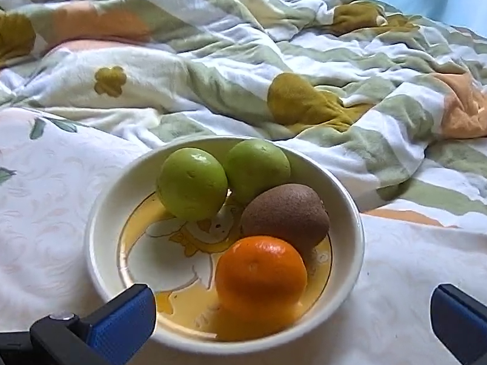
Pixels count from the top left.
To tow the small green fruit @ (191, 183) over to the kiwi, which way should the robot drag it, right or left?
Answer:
right
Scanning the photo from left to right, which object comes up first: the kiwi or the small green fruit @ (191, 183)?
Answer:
the small green fruit
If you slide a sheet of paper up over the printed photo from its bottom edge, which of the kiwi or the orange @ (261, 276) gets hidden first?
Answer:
the orange
